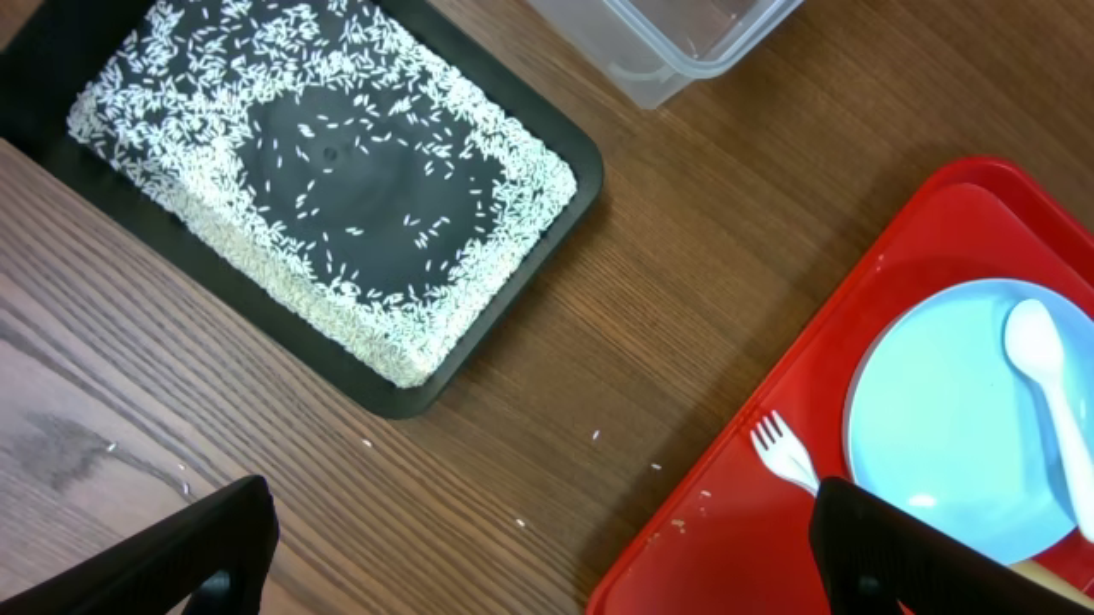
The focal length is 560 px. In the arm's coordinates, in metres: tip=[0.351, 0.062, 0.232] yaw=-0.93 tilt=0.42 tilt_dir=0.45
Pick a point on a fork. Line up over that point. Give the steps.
Fork: pixel (780, 450)
Spot straight below the gripper: (512, 346)
Gap right in the picture ≈ 0.170 m
Gap up in the picture ≈ -0.065 m
Picture right, in the arm's axes = (cos(yaw), sin(yaw)) = (cos(-0.93), sin(-0.93)) = (0.598, -0.802)
Picture up, in the arm's axes = (-sin(yaw), cos(yaw)) = (0.802, 0.598)
Move = gap right × picture right + gap up × picture up = 0.170 × (0.598, -0.802) + (-0.065) × (0.802, 0.598) = (0.050, -0.175) m
Goal = tip + move = (0.351, 0.062) + (0.050, -0.175) = (0.401, -0.113) m
Length of the move = √(0.050² + (-0.175)²) = 0.182 m
Lined up before the move (within 0.02 m)? 0.182 ≥ 0.02, so no
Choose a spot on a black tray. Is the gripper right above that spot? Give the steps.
Black tray: pixel (62, 48)
Spot straight below the gripper: (512, 346)
Gap right in the picture ≈ -0.236 m
Gap up in the picture ≈ 0.159 m
Picture right, in the arm's axes = (cos(yaw), sin(yaw)) = (cos(-0.93), sin(-0.93)) = (0.598, -0.802)
Picture up, in the arm's axes = (-sin(yaw), cos(yaw)) = (0.802, 0.598)
Move = gap right × picture right + gap up × picture up = -0.236 × (0.598, -0.802) + 0.159 × (0.802, 0.598) = (-0.014, 0.284) m
Goal = tip + move = (0.351, 0.062) + (-0.014, 0.284) = (0.337, 0.346) m
Length of the move = √((-0.014)² + 0.284²) = 0.284 m
Lined up (within 0.02 m)? 0.284 ≥ 0.02, so no
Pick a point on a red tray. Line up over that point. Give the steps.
Red tray: pixel (715, 557)
Spot straight below the gripper: (512, 346)
Gap right in the picture ≈ 0.131 m
Gap up in the picture ≈ -0.137 m
Picture right, in the arm's axes = (cos(yaw), sin(yaw)) = (cos(-0.93), sin(-0.93)) = (0.598, -0.802)
Picture up, in the arm's axes = (-sin(yaw), cos(yaw)) = (0.802, 0.598)
Move = gap right × picture right + gap up × picture up = 0.131 × (0.598, -0.802) + (-0.137) × (0.802, 0.598) = (-0.032, -0.187) m
Goal = tip + move = (0.351, 0.062) + (-0.032, -0.187) = (0.319, -0.125) m
Length of the move = √((-0.032)² + (-0.187)²) = 0.190 m
Lined up before the move (within 0.02 m)? 0.190 ≥ 0.02, so no
